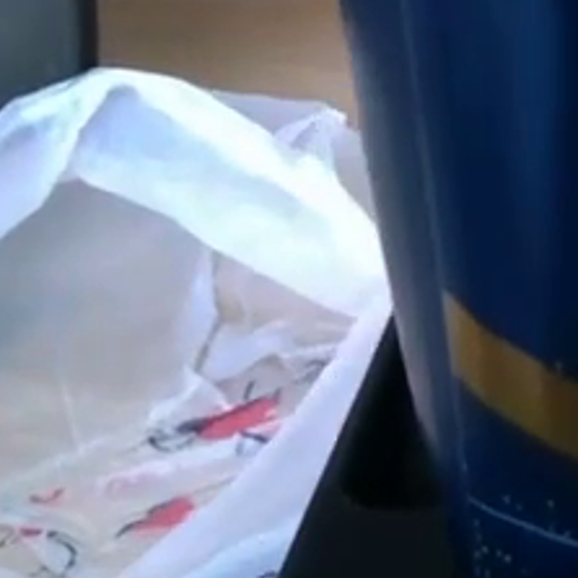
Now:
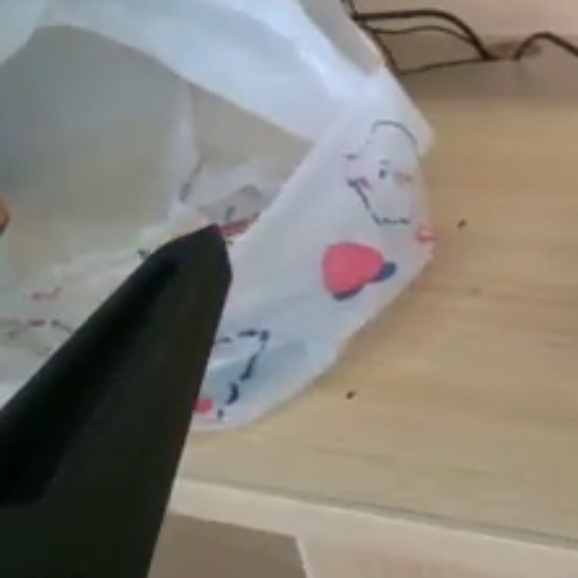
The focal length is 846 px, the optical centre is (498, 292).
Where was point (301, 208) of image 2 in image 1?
[334, 413]
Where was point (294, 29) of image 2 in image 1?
[326, 200]
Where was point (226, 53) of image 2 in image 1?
[252, 221]
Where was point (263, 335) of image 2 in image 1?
out of view
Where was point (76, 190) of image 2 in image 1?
[83, 353]
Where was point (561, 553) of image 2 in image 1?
out of view
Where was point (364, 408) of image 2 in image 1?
out of view
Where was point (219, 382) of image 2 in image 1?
out of view
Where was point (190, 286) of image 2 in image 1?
on the gripper
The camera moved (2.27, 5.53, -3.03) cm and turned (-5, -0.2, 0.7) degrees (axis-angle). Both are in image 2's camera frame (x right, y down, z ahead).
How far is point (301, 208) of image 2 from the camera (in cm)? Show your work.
Match in image 1: (334, 413)
Lens distortion: small
With the camera's turn undone = (334, 413) rotated by (5, 0.2, -0.7) degrees = (340, 340)
Disparity in y = 340 - 208 = 132 px
Pixels from centre = 340 - 292 = 48 px
Depth = (focal length × move down - pixels from centre × move ahead) / disparity = (846 × 5.53 - 48 × (-3.03)) / 132 = (4678.38 - (-145.44)) / 132 = 4823.82 / 132 = 36.5 cm
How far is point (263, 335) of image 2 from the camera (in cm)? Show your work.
Match in image 1: out of view, so can't triangulate
Estimated depth ≈ 32.2 cm
